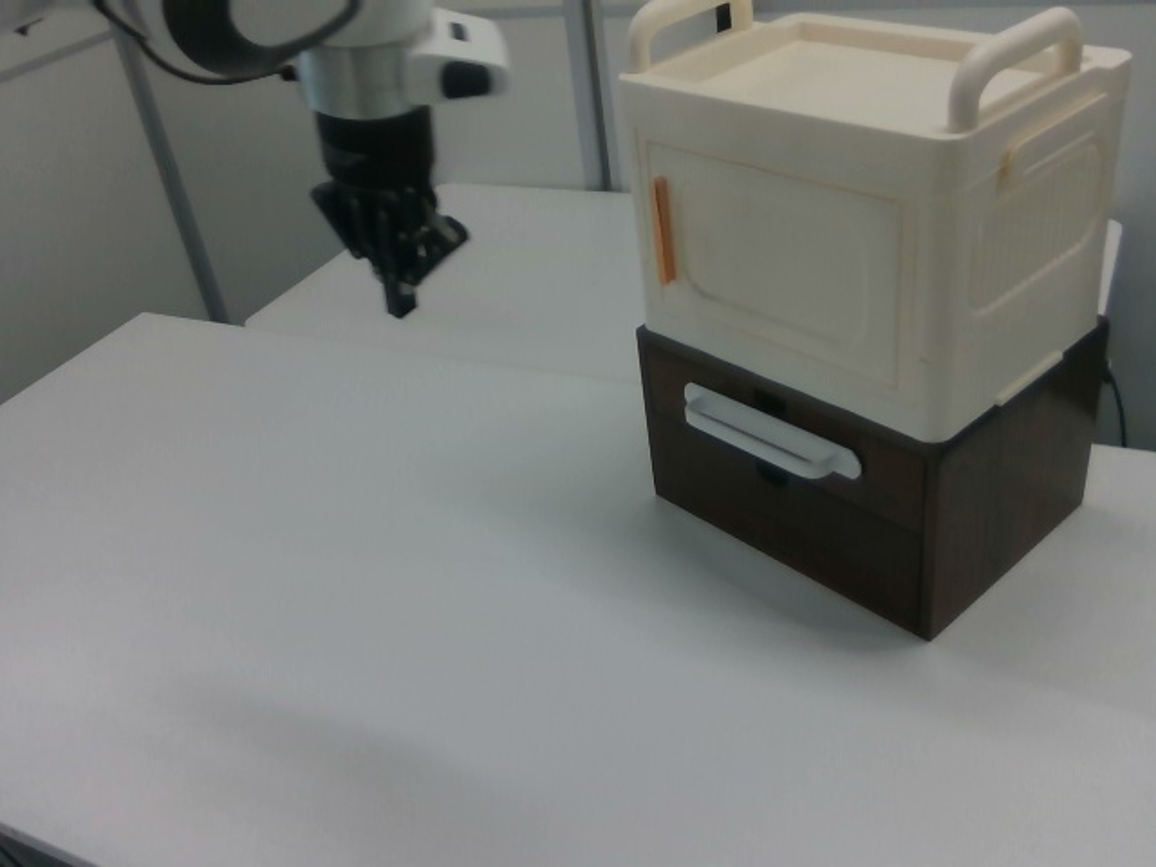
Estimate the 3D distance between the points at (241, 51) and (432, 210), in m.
0.200
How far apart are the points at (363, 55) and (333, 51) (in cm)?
1.8
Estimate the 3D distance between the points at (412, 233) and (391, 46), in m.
0.144
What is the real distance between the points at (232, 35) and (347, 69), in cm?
10.0
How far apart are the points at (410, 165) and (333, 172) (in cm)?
5.2
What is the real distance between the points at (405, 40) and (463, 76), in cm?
4.3
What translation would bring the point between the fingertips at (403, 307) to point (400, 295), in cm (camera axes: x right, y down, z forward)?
0.1, -0.7, -2.2
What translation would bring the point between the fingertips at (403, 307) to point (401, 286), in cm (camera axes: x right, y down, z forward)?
0.3, -1.3, -2.9
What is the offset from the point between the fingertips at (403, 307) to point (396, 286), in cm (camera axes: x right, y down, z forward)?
0.0, -1.2, -3.1
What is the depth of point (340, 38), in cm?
63.2
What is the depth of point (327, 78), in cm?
65.3
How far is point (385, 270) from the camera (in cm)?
79.9
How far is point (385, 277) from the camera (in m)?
0.803
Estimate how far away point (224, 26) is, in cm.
55.1
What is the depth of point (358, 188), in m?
0.714
